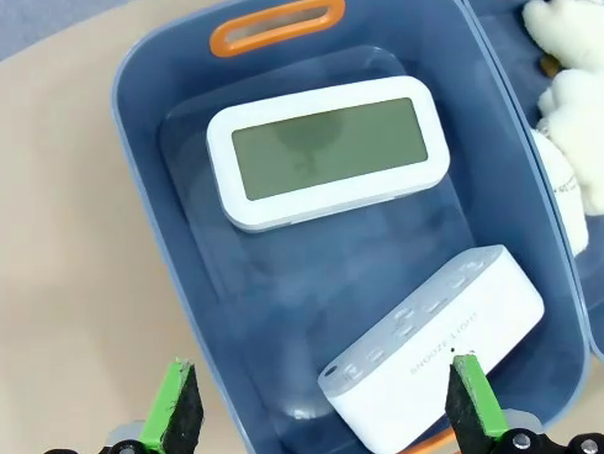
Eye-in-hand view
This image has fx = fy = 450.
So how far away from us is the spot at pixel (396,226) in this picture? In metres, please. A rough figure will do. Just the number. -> 0.30
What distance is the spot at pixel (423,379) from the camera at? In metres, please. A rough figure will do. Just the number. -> 0.22
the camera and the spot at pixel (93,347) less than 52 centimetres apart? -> yep
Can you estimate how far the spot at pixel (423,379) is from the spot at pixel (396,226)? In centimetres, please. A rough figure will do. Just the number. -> 12
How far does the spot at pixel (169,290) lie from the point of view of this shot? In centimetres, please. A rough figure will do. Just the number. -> 29
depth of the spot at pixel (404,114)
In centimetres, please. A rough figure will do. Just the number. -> 26
